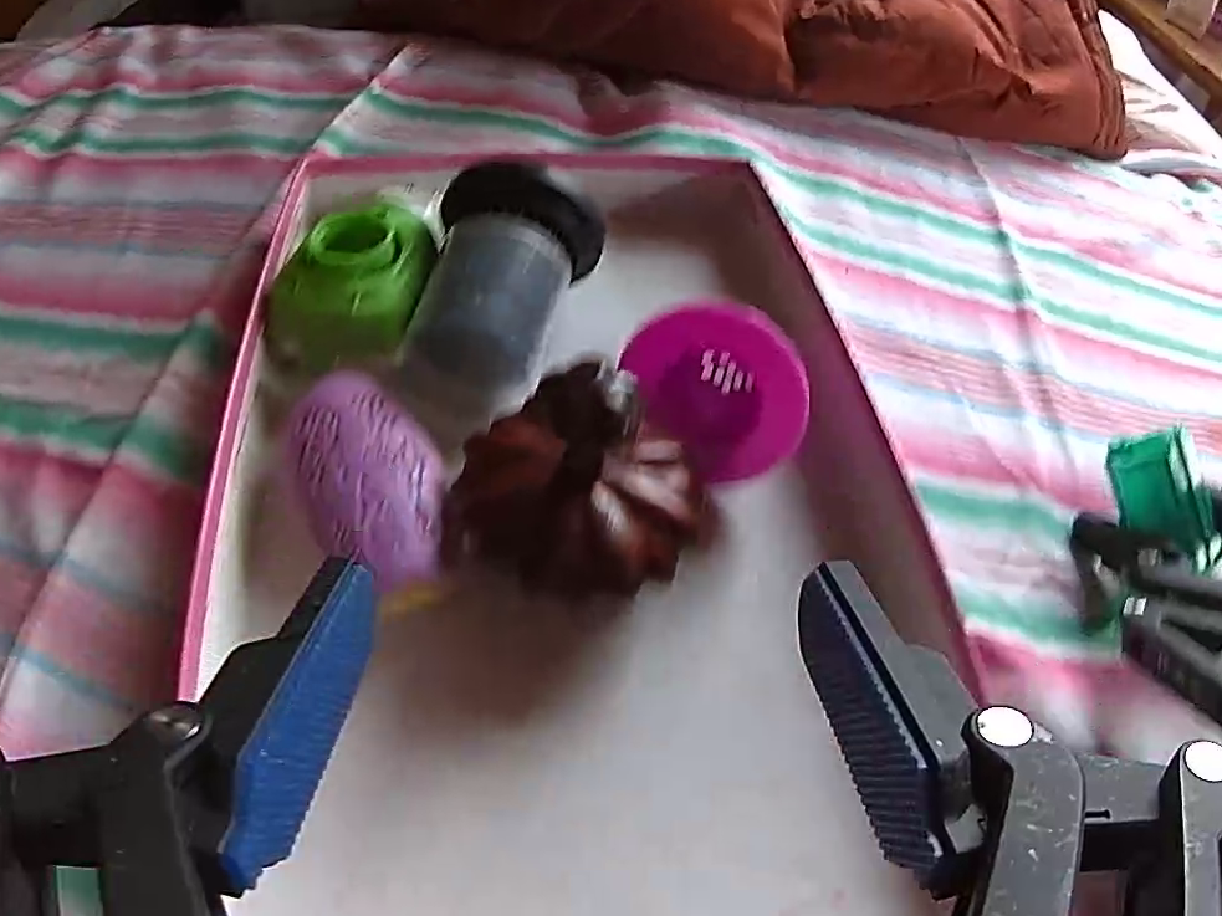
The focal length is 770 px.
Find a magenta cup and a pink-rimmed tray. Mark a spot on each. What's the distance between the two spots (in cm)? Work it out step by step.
Magenta cup: at (714, 388), depth ≈ 20.7 cm
Pink-rimmed tray: at (850, 357), depth ≈ 22.9 cm
Offset across the image ≈ 4.9 cm
Depth offset = 22.9 - 20.7 = 2.2 cm
Straight-line distance = √(offset across the image² + depth offset²) = √(4.9² + 2.2²) = 5.4 cm
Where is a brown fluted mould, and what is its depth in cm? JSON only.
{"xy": [578, 494], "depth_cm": 18.0}
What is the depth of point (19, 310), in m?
0.256
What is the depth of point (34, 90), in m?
0.373
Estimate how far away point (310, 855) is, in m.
0.144
